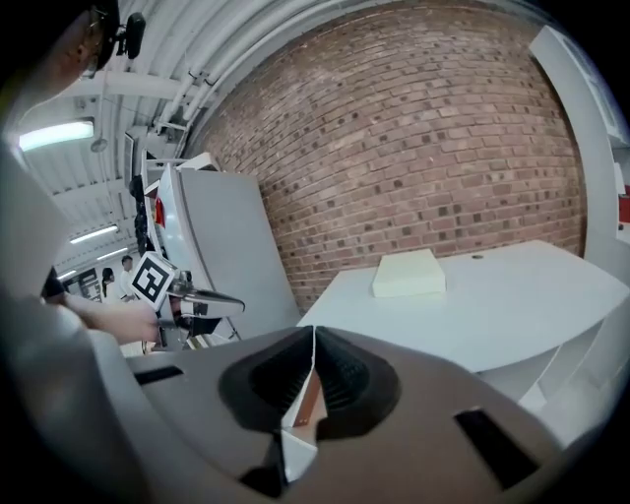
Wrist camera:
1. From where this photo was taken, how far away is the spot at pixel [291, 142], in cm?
77.3 centimetres
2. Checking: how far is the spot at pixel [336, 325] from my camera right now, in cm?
43.5 centimetres
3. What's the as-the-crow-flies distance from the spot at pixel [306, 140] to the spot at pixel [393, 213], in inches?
25.0 inches
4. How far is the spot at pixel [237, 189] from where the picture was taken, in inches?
29.6 inches
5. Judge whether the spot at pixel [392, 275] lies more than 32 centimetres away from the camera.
yep
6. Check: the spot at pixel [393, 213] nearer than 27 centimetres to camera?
nope
